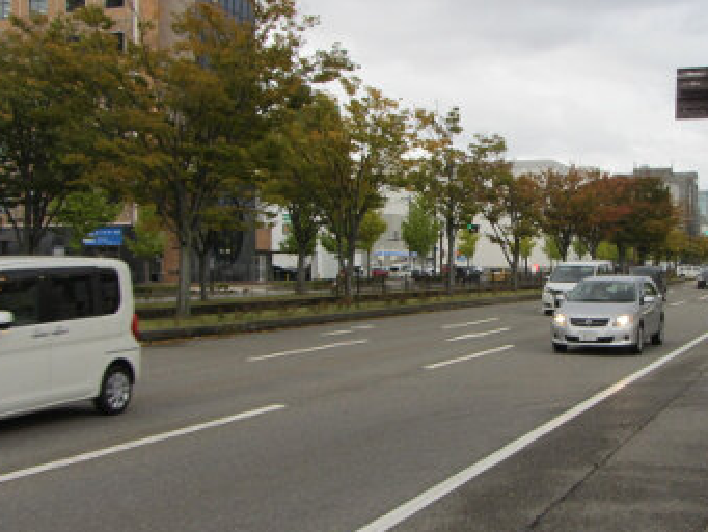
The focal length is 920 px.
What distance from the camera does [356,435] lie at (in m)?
9.30

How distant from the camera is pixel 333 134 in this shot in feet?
96.6

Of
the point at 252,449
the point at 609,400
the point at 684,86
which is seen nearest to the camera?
the point at 252,449

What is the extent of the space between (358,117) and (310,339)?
11.6 m

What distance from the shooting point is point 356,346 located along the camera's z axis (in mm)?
19584

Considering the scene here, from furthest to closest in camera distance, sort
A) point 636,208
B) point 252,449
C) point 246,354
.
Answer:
1. point 636,208
2. point 246,354
3. point 252,449

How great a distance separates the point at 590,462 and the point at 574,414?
2591 mm

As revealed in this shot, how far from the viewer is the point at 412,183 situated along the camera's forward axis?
33860 millimetres

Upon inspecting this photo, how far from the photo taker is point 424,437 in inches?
360

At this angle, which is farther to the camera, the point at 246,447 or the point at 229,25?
the point at 229,25

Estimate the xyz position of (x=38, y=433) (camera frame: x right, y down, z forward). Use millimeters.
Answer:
(-3203, 1716, 9875)

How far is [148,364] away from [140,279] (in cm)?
4993

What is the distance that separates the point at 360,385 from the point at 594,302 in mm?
7002

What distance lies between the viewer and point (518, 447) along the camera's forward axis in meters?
8.57

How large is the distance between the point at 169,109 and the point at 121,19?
42.0 metres

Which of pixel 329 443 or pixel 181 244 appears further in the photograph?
pixel 181 244

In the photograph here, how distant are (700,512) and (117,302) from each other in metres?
7.07

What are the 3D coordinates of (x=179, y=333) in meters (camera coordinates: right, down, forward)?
(-4.11, 1.61, 22.58)

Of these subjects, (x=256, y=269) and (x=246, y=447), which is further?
(x=256, y=269)

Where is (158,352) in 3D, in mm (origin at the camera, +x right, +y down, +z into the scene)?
(-3959, 1772, 19472)

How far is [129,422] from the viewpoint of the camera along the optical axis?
34.1ft

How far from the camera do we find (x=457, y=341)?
20481 mm

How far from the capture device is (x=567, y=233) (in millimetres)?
55078
